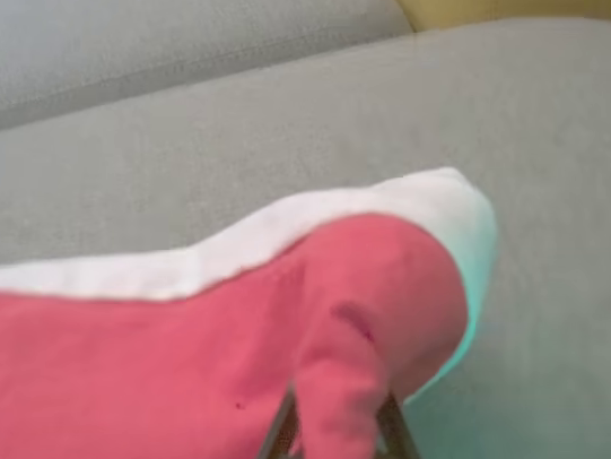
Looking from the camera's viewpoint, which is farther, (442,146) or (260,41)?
(260,41)

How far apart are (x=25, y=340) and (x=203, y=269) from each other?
0.048m

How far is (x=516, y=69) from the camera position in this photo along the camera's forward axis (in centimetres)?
30.4

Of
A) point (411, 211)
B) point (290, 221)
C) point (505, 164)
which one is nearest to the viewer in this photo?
point (411, 211)

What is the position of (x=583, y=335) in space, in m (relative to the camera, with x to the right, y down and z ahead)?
(0.080, 0.030, 0.154)

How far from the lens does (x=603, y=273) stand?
172 mm

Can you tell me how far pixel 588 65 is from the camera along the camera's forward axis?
0.300 m

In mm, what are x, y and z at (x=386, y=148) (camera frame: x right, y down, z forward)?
(35, -34, 250)

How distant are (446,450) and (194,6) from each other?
19.74 inches

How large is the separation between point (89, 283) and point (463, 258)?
0.100 meters

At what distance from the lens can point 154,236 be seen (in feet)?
0.713

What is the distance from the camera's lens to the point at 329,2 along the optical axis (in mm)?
543

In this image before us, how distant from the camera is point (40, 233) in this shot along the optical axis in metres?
0.232

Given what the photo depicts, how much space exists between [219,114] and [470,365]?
0.201 meters

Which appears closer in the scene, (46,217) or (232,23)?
(46,217)

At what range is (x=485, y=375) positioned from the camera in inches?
5.82

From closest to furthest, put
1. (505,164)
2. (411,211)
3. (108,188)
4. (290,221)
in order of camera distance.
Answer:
(411,211) < (290,221) < (505,164) < (108,188)

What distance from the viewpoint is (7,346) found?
0.141 metres

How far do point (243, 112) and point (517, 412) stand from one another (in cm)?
21.3

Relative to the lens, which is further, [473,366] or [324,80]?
[324,80]

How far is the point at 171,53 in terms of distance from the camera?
20.21 inches

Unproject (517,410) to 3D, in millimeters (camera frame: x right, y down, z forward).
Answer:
(56, 47, 138)

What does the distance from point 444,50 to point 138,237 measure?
219 mm
